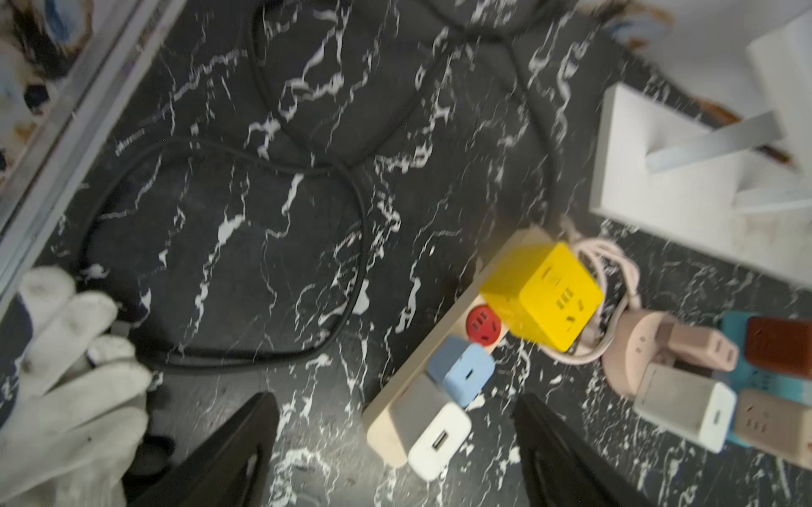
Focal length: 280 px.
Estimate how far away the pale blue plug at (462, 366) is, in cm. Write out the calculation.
True size ≈ 4.1 cm
Opposite edges: (444, 389), (480, 345)
Size in the image = √((480 − 444)² + (389 − 345)²) = 57 px
Distance = focal length × true size / size in the image = 280 × 4.1 / 57 = 20.1 cm
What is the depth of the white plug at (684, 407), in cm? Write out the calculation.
True size ≈ 5.5 cm
Opposite edges: (675, 433), (696, 375)
Size in the image = √((696 − 675)² + (433 − 375)²) = 62 px
Distance = focal length × true size / size in the image = 280 × 5.5 / 62 = 24.8 cm
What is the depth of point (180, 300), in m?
0.238
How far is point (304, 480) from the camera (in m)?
0.249
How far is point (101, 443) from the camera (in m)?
0.203
